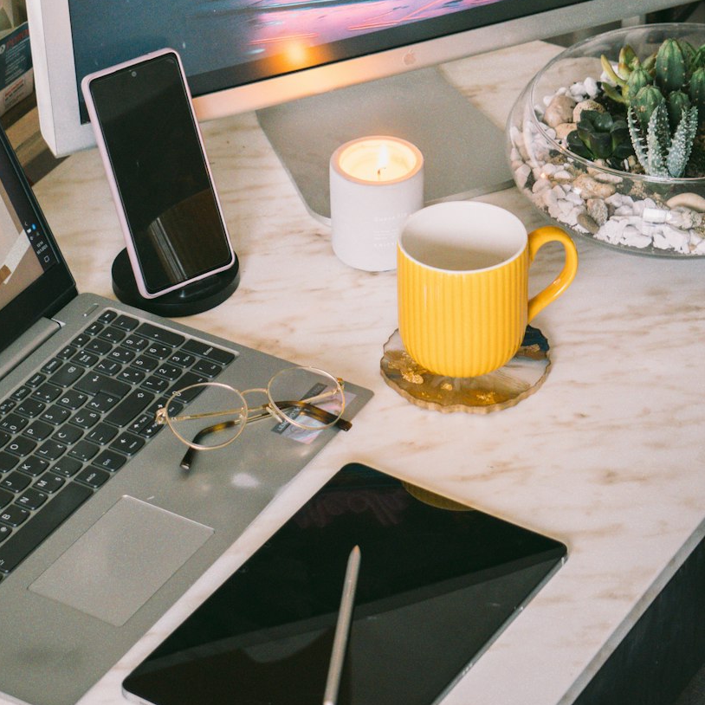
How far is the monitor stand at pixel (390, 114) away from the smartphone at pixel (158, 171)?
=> 0.3 m
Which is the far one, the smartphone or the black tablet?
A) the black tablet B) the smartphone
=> B
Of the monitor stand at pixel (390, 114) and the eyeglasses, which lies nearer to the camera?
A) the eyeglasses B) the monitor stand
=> A
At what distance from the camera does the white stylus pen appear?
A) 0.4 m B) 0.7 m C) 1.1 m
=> C
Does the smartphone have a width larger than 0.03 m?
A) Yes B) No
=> A
